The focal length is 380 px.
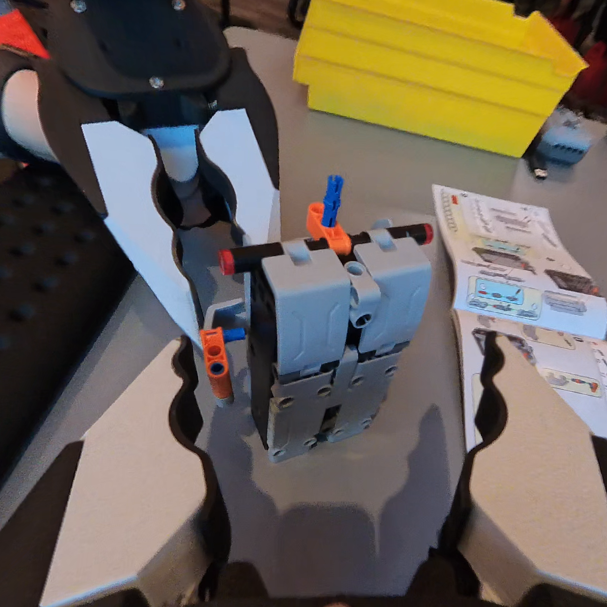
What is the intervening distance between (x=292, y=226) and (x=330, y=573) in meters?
0.250

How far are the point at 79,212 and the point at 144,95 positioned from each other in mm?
118

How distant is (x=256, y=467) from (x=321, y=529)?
44mm

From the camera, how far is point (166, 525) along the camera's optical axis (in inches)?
2.55

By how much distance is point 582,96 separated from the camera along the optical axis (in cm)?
313.3

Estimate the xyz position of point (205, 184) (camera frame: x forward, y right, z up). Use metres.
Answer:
(0.227, -0.050, 0.061)

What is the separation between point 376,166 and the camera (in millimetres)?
414

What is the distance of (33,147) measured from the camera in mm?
276

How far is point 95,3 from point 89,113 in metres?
0.050

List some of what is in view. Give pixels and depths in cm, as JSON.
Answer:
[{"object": "open instruction booklet", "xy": [530, 299], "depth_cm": 27.7}, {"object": "block", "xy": [331, 349], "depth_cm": 13.2}]

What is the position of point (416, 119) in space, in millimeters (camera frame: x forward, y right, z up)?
(467, 136, 205)

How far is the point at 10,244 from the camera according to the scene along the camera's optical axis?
24.7 centimetres

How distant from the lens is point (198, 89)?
0.194 meters

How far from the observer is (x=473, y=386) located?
0.737 ft

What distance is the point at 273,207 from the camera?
0.609ft
